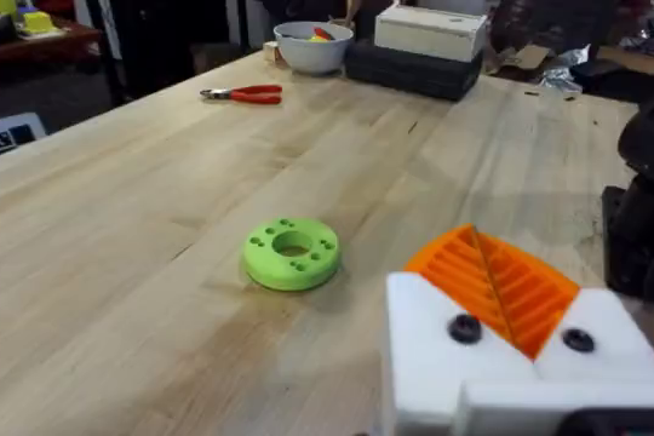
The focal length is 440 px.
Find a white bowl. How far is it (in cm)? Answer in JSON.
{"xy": [311, 45], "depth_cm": 79.5}
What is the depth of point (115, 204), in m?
0.476
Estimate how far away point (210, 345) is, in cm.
33.7
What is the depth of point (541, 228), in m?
0.494
